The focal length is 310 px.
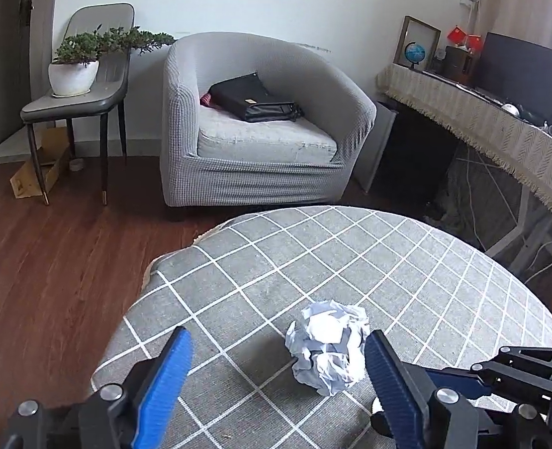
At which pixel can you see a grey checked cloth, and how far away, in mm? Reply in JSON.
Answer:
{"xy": [258, 272], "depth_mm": 235}

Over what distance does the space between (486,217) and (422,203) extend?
42.4 cm

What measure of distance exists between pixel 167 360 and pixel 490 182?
1.620m

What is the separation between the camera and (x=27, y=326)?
614mm

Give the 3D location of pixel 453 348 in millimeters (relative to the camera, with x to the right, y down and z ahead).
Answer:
(147, 98, 206)

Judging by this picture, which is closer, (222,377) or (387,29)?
(222,377)

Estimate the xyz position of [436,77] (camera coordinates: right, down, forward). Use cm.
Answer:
(69.0, -65.8, 109.2)

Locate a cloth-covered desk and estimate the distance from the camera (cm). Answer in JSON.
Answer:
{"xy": [527, 143], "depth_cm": 67.5}

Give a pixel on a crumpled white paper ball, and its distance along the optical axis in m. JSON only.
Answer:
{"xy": [327, 349], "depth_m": 0.153}

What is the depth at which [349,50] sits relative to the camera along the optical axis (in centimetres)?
135.2

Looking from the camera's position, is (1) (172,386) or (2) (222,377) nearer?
(1) (172,386)

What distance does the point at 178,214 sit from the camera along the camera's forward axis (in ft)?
3.727

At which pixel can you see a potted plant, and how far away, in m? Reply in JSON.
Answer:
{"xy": [75, 68], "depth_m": 0.868}

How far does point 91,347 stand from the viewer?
63.3cm

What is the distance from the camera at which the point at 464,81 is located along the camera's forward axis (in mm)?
1303

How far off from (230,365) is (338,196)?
3.496 feet

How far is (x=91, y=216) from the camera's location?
1.042 meters

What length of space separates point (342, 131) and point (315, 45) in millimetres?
629

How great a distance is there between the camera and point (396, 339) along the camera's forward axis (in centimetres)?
20.7

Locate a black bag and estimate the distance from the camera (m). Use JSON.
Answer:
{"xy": [254, 98], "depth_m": 1.114}

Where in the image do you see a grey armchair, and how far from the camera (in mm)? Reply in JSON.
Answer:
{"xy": [258, 122], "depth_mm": 1055}

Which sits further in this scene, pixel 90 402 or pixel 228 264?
pixel 228 264

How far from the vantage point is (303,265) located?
0.255 metres
